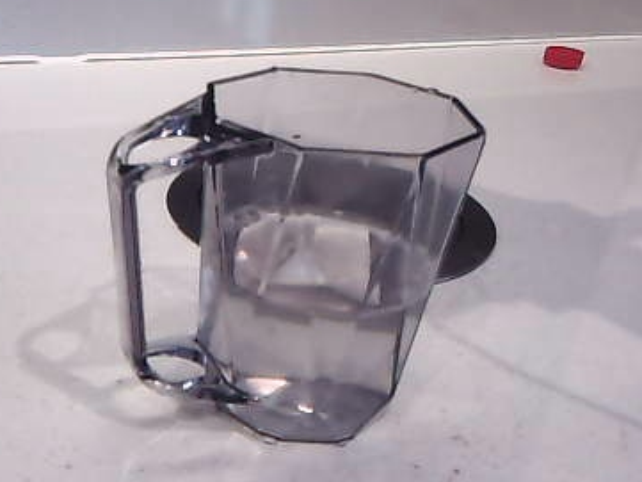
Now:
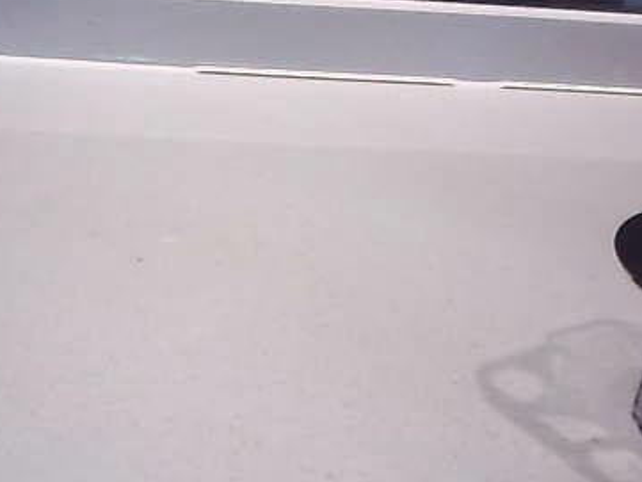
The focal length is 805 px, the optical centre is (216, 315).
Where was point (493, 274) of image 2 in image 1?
[49, 242]
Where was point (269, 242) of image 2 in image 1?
out of view
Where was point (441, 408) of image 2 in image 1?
out of view
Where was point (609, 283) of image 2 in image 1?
[156, 234]
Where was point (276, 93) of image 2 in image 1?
out of view
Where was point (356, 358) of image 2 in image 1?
out of view
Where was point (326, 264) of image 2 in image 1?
out of view
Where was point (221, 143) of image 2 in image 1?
out of view
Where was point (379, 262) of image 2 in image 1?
out of view
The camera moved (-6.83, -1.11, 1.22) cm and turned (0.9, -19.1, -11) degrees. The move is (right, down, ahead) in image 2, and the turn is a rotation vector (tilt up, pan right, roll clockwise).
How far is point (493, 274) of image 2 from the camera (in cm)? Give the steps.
Same point in image 1: (49, 242)
Lens distortion: small
With the camera's turn undone = (49, 242) rotated by (-0.9, 19.1, 11) degrees = (334, 251)
Parallax in x = 334 - 493 = -159 px
Pixels from centre = 334 - 216 = 118 px
Depth = (focal length × move right - pixels from centre × move ahead) / parallax = (805 × (-6.83) - 118 × 1.22) / (-159) = (-5498.15 - 143.96) / (-159) = -5642.11 / (-159) = 35.5 cm
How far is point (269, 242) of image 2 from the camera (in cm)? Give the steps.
Same point in image 1: out of view, so can't triangulate
Estimated depth ≈ 37.6 cm
